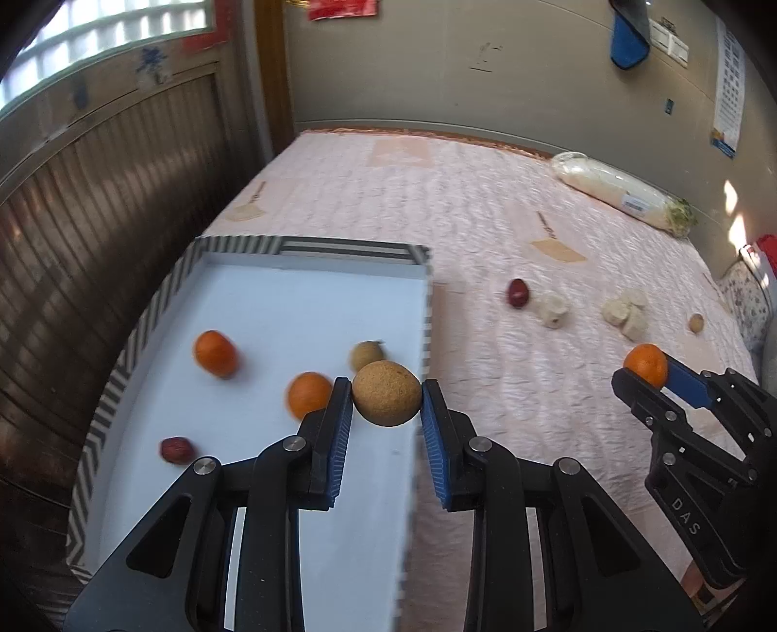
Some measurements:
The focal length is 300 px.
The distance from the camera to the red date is 0.144 m.
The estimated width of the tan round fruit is 0.026 m.
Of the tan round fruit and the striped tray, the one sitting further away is the striped tray.
